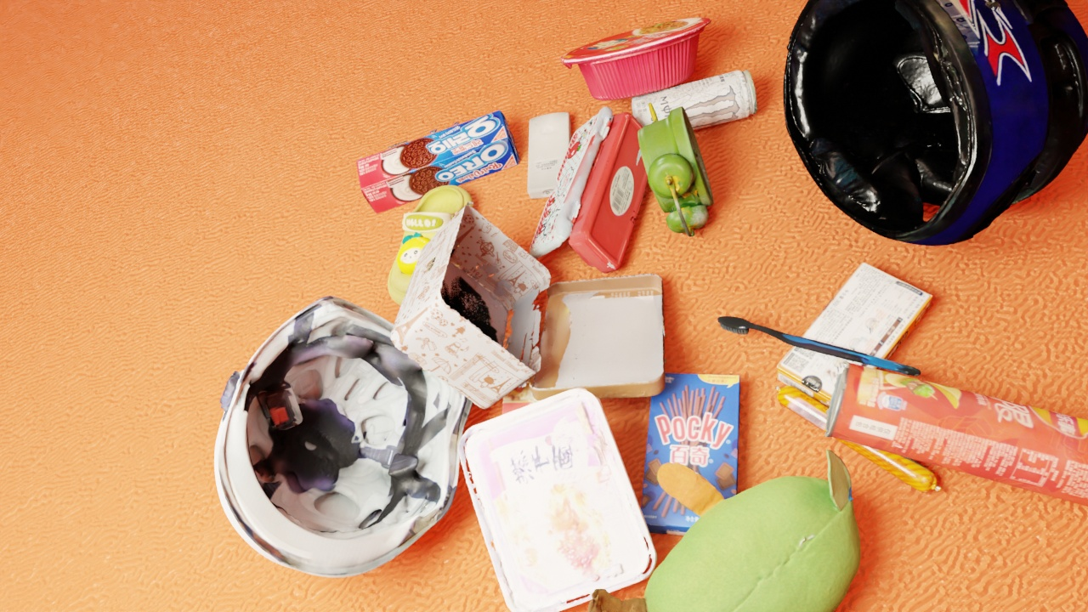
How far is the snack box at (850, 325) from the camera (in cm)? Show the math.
Endpoints: (899, 279), (805, 393)
Real size ≈ 14.5 cm
Apparent size = √((899 − 805)² + (393 − 279)²) = 148 px
Focal length ≈ 780 px
Depth = focal length × real size / apparent size = 780 × 14.5 / 148 = 76.4 cm
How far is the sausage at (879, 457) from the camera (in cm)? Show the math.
Endpoints: (778, 388), (940, 489)
Real size ≈ 17.4 cm
Apparent size = √((940 − 778)² + (489 − 388)²) = 191 px
Depth = focal length × real size / apparent size = 780 × 17.4 / 191 = 71.1 cm
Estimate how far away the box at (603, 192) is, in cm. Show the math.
Endpoints: (636, 120), (588, 265)
Real size ≈ 18.1 cm
Apparent size = √((636 − 588)² + (265 − 120)²) = 153 px
Depth = focal length × real size / apparent size = 780 × 18.1 / 153 = 92.3 cm
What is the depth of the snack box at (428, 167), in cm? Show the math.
Endpoints: (361, 189), (511, 137)
Real size ≈ 21.0 cm
Apparent size = √((511 − 361)² + (189 − 137)²) = 159 px
Depth = focal length × real size / apparent size = 780 × 21.0 / 159 = 103.0 cm
